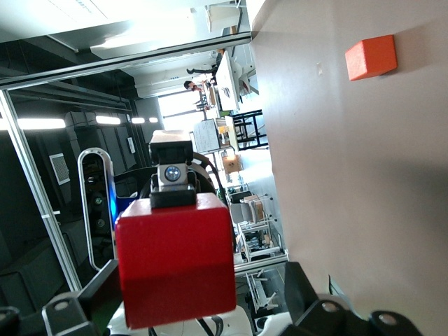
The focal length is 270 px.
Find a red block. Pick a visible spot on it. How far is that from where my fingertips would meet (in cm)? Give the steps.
Where the fingertips would meet: at (207, 267), depth ≈ 16.4 cm
Red block: at (372, 57), depth ≈ 39.1 cm
Forward = object depth - fingertip depth = 39.1 - 16.4 = 22.7 cm
Right of the fingertips ≈ 22.5 cm
Down from the fingertips ≈ -22.2 cm
Distance = sqrt(forward^2 + right^2 + down^2) = sqrt(22.7^2 + 22.5^2 + (-22.2)^2) = 38.9 cm
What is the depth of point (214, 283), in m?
0.13
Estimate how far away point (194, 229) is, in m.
0.13
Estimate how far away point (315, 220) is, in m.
0.87
